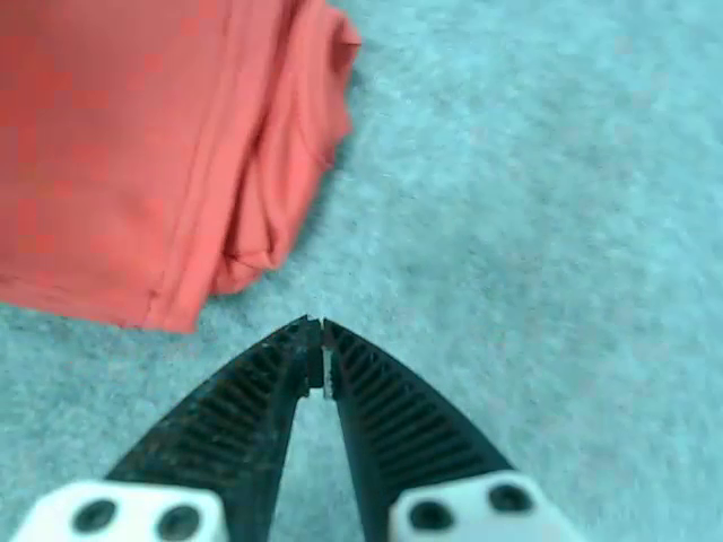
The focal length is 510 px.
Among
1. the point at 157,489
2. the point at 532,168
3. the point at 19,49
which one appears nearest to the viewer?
the point at 157,489

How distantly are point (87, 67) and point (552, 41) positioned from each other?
20.0 cm

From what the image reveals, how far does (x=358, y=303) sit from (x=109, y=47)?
138 millimetres

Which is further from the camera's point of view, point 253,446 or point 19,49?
point 19,49

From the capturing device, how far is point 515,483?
0.08 metres

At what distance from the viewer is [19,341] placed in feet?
0.63

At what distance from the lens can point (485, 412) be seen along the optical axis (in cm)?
24.6

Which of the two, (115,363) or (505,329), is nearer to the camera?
(115,363)

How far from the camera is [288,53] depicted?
0.20 meters

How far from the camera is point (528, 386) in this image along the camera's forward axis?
9.90 inches

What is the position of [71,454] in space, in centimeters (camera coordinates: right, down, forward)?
(-11.0, 7.4, 20.0)

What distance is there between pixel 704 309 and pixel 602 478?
0.11 metres

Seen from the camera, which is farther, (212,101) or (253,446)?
(212,101)

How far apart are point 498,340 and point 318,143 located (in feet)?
0.41

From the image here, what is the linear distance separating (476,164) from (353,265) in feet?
0.24

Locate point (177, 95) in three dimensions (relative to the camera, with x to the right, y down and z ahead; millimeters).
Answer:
(-67, -64, 194)

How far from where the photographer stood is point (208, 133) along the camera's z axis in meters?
0.19

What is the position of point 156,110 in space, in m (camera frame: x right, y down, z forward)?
(-0.074, -0.058, 0.193)

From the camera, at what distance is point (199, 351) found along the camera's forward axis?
20.9cm

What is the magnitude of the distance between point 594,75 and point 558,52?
0.02 meters

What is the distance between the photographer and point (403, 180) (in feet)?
0.74

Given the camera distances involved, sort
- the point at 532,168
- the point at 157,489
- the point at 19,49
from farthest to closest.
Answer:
the point at 532,168
the point at 19,49
the point at 157,489

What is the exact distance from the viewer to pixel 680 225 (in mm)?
270
